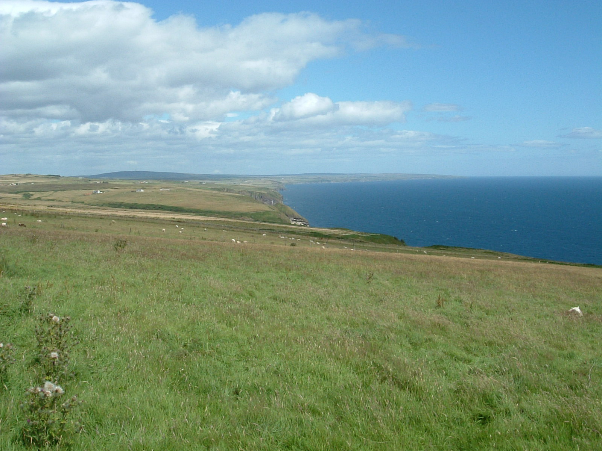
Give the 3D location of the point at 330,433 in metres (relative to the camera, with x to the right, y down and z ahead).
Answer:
(0.35, 2.53, 4.54)

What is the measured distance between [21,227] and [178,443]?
28.4 metres

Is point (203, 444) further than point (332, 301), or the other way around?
point (332, 301)

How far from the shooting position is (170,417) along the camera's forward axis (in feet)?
15.6

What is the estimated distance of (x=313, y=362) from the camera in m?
6.69

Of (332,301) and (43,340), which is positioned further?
(332,301)

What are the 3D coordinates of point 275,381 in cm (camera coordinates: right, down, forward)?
(-41, 248, 595)

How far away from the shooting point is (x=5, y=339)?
6.59 meters

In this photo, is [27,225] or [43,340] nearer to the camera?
[43,340]

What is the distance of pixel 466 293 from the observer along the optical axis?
16703 millimetres

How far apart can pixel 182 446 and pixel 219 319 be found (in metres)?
4.82

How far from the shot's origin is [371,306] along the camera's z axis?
12.3 m

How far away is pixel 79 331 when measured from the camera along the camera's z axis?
7.16 m

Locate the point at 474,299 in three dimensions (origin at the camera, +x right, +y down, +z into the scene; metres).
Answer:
(6.97, 2.99, 15.05)

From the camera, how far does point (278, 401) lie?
525 centimetres

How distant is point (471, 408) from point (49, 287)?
34.7 feet

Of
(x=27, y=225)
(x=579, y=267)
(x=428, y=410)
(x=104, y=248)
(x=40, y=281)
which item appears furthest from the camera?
(x=579, y=267)

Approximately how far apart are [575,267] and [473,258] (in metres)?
14.6

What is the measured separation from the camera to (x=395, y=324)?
9.97 meters

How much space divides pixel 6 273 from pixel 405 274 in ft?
58.5

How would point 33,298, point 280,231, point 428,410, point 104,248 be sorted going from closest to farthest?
point 428,410 → point 33,298 → point 104,248 → point 280,231

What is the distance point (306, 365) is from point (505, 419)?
3078mm

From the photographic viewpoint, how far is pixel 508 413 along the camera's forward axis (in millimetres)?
5301
